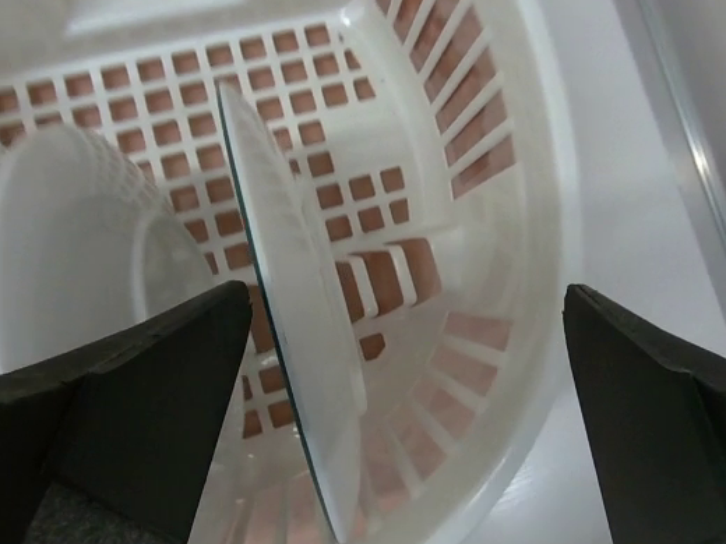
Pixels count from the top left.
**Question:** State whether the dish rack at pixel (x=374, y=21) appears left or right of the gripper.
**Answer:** Left.

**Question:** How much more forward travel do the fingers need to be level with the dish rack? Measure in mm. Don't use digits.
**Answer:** Two hundred fifty-seven millimetres.

